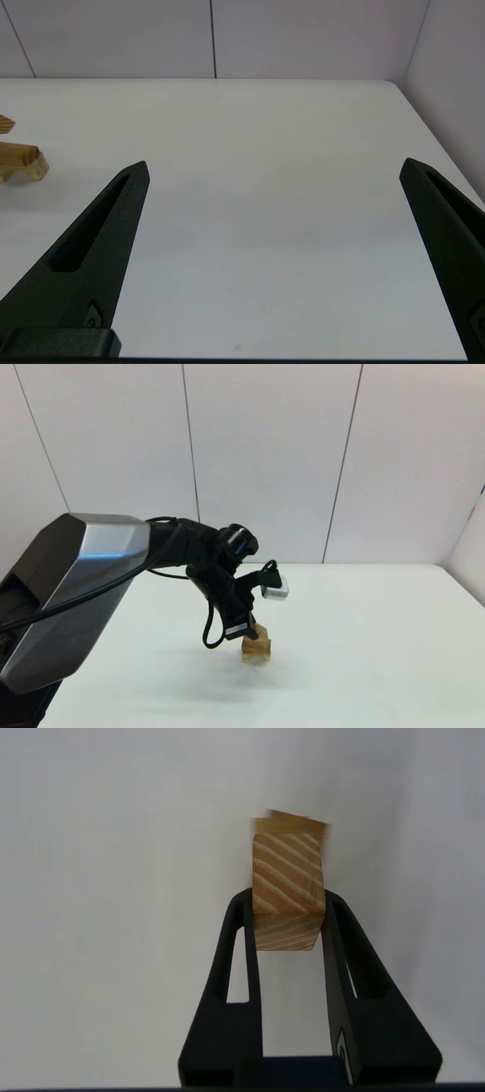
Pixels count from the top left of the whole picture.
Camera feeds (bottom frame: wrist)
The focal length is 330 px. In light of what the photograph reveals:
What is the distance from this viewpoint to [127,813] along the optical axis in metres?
0.209

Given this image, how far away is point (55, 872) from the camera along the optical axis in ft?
0.737

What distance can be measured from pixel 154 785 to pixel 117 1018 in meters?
0.167

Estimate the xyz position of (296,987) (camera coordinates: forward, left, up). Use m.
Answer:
(0.222, -0.038, -0.054)

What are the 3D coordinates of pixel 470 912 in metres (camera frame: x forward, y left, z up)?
(0.195, -0.145, -0.002)

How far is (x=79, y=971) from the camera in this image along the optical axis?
0.791 feet

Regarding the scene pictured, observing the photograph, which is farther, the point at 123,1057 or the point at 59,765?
the point at 123,1057

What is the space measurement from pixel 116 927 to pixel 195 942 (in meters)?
0.055

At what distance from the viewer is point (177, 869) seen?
21.3 centimetres

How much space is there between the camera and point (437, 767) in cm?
17.9

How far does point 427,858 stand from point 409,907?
0.106ft

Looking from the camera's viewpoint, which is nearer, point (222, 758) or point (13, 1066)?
point (222, 758)

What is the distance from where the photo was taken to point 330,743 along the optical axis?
184 mm

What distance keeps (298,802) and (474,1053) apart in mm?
213

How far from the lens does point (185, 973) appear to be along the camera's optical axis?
231mm

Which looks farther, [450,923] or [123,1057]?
[123,1057]

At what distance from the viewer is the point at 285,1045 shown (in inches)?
9.23
